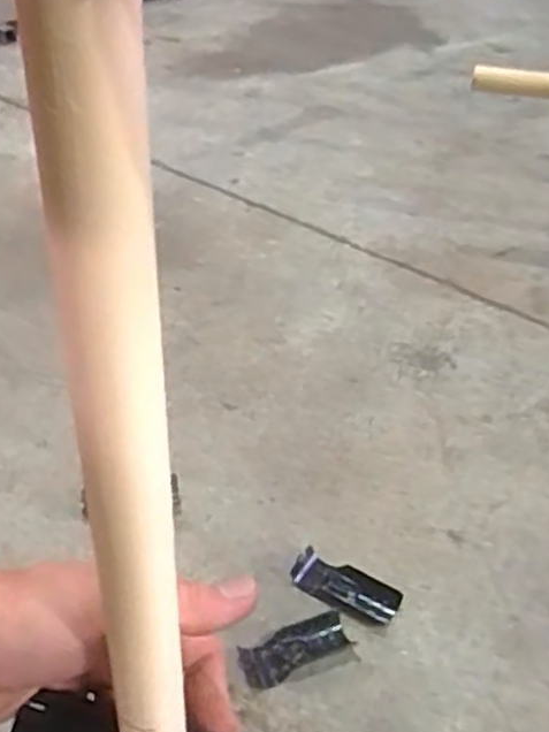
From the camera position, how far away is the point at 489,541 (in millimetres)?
676

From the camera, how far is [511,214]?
1.152 metres

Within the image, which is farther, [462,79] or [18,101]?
[462,79]

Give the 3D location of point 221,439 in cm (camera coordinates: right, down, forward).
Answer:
(-4.9, 6.8, 75.0)

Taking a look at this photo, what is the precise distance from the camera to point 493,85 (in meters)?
0.935

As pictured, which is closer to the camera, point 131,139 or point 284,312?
point 131,139

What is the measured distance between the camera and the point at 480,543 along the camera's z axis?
0.673 metres

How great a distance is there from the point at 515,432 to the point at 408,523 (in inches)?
6.78

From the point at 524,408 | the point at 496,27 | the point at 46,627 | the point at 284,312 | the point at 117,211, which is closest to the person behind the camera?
the point at 117,211

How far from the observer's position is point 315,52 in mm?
1700

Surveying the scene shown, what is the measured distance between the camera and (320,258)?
3.314 ft

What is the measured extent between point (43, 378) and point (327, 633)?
1.260 feet

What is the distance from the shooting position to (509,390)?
2.733 feet

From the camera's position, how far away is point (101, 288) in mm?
202

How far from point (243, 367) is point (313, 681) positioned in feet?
1.165

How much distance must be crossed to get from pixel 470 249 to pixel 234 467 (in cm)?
51.2

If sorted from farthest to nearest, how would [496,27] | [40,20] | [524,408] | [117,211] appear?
[496,27] > [524,408] > [117,211] > [40,20]

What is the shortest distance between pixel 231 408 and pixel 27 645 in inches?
19.20

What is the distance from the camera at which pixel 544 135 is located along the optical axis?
1.414 meters

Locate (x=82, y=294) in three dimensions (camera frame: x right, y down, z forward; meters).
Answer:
(-0.049, -0.018, 0.203)

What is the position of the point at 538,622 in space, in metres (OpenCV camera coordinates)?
(0.200, 0.194, 0.618)

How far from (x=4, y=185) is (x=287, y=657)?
0.825 metres

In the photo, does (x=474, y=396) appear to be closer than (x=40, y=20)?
No
